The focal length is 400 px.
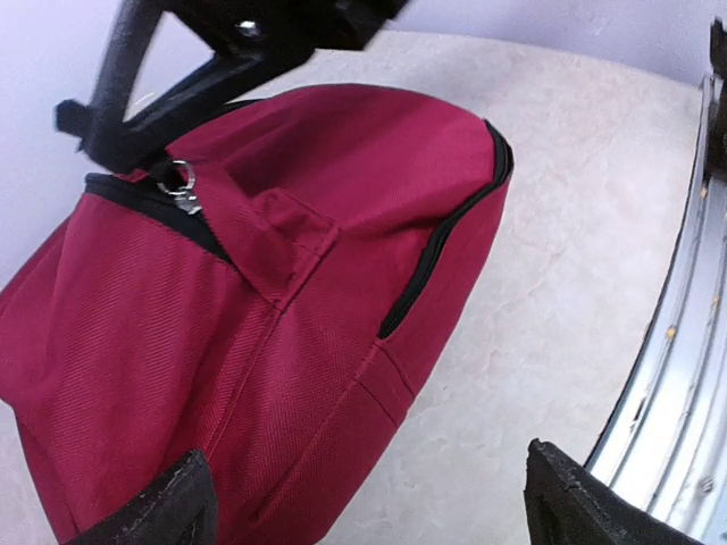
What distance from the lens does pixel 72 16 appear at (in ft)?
1.332

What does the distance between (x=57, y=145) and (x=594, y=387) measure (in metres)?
0.738

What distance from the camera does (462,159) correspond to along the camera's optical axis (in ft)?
0.699

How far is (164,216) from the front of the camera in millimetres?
133

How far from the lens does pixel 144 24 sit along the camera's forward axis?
0.090 meters

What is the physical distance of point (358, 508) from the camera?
0.204 meters

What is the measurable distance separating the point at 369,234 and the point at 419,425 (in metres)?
0.128

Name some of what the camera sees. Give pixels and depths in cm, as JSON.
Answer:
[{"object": "black zipper", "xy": [440, 242], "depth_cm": 18.9}, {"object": "metal rail", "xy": [670, 342], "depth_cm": 21.4}]

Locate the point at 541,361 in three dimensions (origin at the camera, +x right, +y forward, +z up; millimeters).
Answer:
(113, 236, -56)

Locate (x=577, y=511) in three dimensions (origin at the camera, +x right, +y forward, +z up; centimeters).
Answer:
(4.4, 6.5, -4.9)

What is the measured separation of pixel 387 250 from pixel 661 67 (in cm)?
65.7

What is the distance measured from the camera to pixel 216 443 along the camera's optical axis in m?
0.127

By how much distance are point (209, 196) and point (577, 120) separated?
1.398ft

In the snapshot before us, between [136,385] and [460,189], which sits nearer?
[136,385]

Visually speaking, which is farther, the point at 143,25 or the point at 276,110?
the point at 276,110

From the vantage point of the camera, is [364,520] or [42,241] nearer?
[364,520]

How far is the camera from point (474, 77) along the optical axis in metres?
0.509

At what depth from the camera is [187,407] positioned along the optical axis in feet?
0.424
